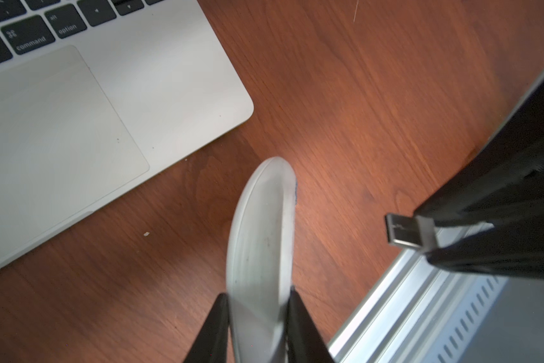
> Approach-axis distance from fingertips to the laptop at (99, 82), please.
About 8.5 centimetres along the axis.
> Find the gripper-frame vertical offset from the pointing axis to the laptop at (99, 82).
Go 7.7 centimetres up.
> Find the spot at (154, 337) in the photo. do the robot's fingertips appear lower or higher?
In the photo, the robot's fingertips appear higher than the spot at (154, 337).
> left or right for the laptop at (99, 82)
Hmm, left.
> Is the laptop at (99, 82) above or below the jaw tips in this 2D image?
In the 2D image, the laptop at (99, 82) is above the jaw tips.
